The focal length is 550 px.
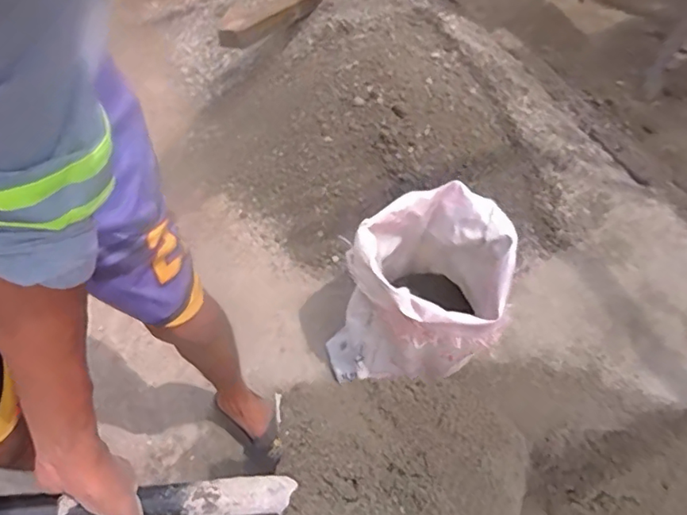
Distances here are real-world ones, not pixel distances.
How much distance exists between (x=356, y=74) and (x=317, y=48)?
11.40 inches

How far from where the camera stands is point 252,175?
1.548m

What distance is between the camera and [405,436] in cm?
62.7

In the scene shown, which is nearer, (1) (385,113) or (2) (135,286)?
(2) (135,286)

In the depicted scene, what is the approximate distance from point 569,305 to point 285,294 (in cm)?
70.0

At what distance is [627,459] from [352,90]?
107.5 centimetres

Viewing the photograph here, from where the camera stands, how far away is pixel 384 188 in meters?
1.467

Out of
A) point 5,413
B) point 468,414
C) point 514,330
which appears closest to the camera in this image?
point 5,413

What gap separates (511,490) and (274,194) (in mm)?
1053

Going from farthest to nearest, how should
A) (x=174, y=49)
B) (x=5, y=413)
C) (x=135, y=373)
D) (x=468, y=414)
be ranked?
(x=174, y=49) → (x=135, y=373) → (x=468, y=414) → (x=5, y=413)

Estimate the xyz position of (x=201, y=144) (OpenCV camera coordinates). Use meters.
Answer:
(-0.461, -0.363, 1.712)

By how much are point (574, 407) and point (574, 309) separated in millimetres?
303

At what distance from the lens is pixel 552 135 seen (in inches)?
72.82

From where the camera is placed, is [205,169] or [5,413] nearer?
[5,413]

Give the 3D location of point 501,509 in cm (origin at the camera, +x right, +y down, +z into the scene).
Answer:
(16.5, 26.7, 60.1)

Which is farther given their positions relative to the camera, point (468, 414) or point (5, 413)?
point (468, 414)

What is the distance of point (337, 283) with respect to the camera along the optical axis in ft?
4.429

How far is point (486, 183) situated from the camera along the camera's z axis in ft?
4.972

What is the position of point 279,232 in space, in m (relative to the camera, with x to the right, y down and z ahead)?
(-0.174, -0.066, 1.436)

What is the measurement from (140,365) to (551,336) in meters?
0.943

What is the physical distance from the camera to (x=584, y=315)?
139.9 cm

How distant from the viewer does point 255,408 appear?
3.259 ft

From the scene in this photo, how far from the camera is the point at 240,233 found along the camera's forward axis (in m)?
1.426
